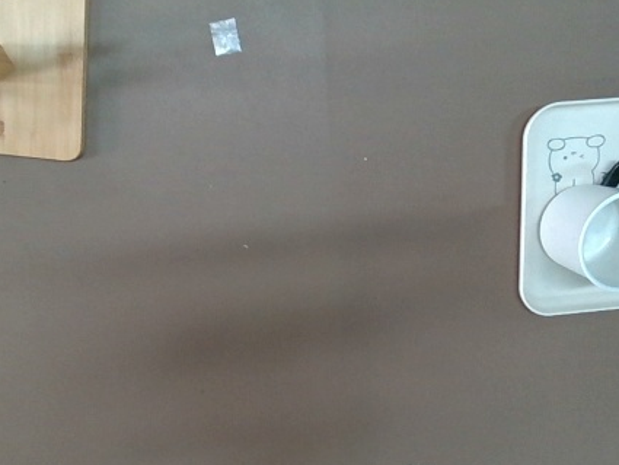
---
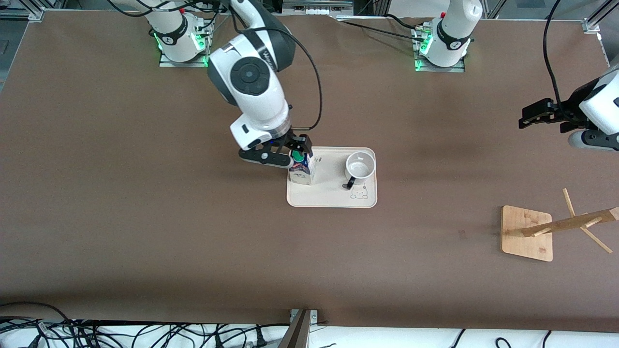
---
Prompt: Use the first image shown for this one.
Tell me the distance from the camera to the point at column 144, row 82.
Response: About 526 mm

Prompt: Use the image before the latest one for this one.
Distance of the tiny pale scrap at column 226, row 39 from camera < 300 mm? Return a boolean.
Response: False

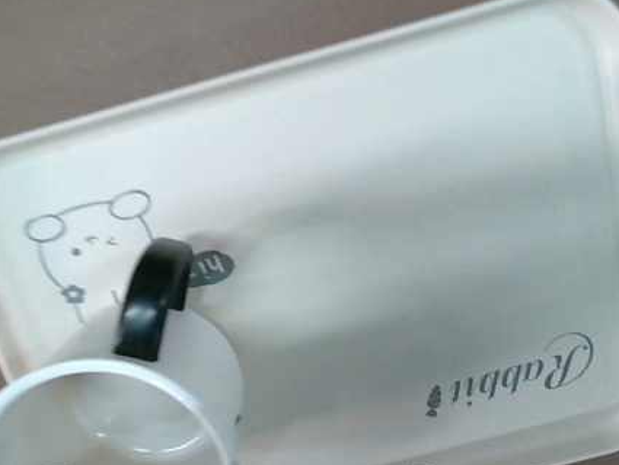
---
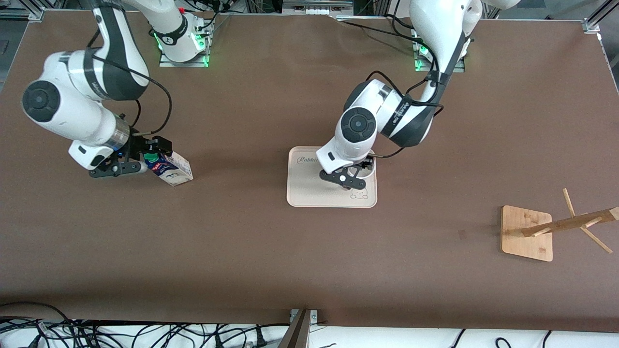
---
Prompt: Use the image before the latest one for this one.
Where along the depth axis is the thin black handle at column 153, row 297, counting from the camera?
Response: About 189 mm

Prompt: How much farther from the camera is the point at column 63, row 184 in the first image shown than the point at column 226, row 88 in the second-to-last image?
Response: 287 mm

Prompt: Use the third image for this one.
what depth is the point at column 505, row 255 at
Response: About 270 mm

